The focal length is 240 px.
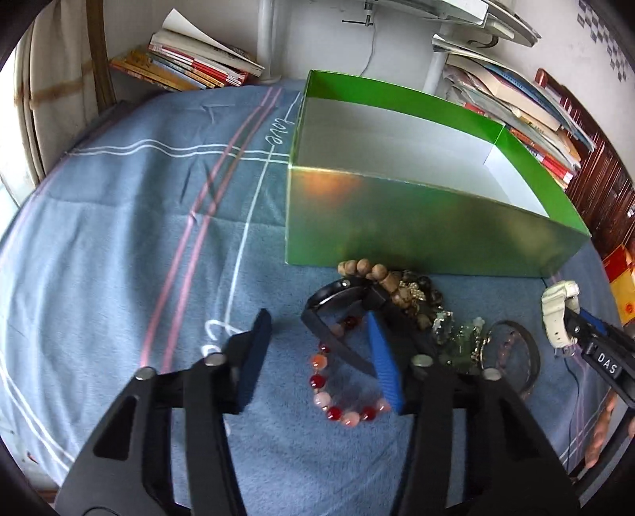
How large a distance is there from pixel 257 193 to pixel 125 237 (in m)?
0.115

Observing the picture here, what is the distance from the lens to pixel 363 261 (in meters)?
0.134

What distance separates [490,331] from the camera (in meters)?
0.136

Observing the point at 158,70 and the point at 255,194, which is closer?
the point at 255,194

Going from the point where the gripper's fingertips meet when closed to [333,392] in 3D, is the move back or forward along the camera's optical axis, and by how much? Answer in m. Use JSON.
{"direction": "back", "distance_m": 0.019}

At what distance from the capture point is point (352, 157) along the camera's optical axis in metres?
0.232

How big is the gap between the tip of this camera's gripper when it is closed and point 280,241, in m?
0.059

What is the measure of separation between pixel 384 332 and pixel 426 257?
7.1cm

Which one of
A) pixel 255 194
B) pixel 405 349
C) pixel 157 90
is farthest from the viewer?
pixel 157 90

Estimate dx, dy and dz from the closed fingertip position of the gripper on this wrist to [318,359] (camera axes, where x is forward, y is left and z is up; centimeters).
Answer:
(-1.2, -0.1, -2.1)

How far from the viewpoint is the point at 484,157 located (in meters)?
0.272

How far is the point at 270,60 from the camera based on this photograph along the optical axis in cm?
37.5

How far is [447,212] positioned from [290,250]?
3.47 inches

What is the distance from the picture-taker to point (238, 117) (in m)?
0.272

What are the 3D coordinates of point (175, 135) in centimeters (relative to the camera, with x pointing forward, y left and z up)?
(24.1, 17.6, 14.5)

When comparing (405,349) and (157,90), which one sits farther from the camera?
(157,90)

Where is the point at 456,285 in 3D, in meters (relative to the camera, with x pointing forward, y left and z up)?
(0.158, -0.102, -0.025)

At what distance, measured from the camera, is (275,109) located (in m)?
0.297

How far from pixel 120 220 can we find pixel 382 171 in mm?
245

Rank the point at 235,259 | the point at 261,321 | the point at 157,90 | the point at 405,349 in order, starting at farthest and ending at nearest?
the point at 157,90 > the point at 235,259 > the point at 261,321 > the point at 405,349

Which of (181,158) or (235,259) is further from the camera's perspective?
(181,158)

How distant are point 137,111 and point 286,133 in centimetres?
32.5

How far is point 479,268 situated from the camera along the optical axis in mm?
154

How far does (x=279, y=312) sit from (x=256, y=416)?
0.197ft

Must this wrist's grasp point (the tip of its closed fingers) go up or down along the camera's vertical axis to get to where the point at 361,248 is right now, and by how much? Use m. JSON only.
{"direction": "up", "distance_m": 0.037}

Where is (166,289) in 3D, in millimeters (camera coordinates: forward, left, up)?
(132, 95, -24)

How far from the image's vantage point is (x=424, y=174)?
9.23 inches
